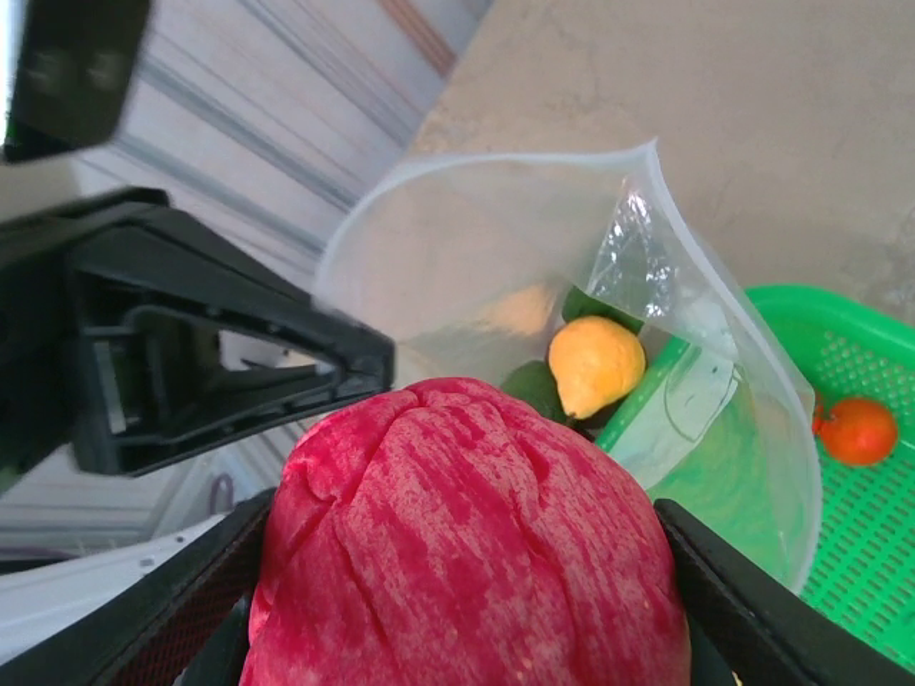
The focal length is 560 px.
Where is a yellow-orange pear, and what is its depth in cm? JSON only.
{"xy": [594, 362], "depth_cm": 34.3}
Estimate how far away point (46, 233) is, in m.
0.129
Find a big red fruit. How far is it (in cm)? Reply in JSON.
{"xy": [472, 552], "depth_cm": 7.7}
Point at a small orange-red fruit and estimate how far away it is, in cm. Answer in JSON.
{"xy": [859, 430], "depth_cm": 33.3}
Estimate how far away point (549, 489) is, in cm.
8.5
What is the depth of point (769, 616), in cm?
6.4
